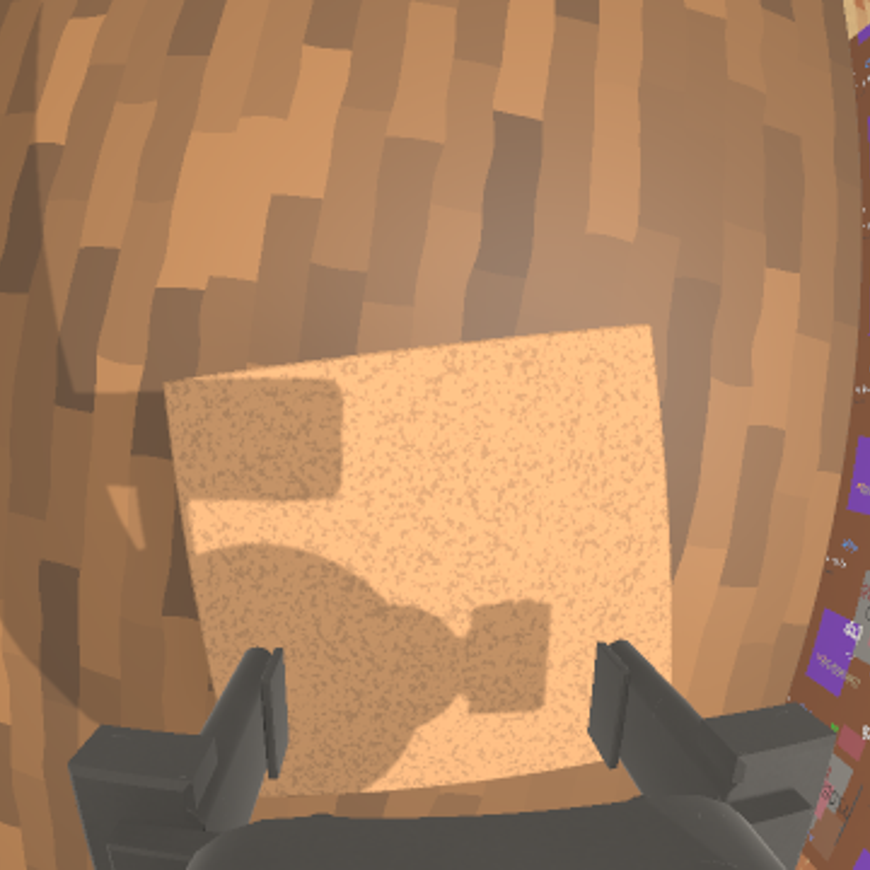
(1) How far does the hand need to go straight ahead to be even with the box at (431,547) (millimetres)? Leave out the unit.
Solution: 45
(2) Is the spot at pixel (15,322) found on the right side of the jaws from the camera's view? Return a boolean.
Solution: false
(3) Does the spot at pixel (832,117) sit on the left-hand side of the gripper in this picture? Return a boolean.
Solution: false
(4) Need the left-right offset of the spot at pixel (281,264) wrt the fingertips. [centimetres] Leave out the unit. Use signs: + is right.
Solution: -4.6
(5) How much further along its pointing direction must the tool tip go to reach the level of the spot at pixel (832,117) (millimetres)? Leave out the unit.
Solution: 93
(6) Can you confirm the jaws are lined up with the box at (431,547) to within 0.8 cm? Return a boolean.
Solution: false
